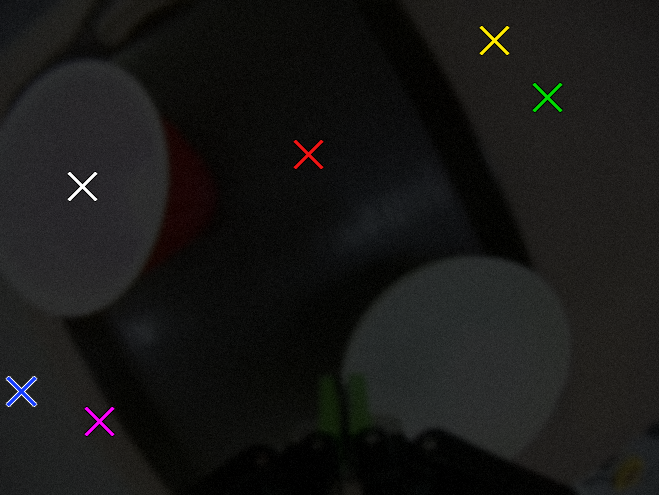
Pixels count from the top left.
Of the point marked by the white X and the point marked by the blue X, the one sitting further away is the point marked by the blue X.
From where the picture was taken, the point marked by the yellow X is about two hundred nine millimetres away.
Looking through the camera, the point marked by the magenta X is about two hundred thirty-one millimetres away.
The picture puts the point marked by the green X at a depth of two hundred thirteen millimetres.
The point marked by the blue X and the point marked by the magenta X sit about ninety-five millimetres from each other.
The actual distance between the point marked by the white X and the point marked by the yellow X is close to two hundred seventy-two millimetres.
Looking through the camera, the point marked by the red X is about two hundred fifteen millimetres away.
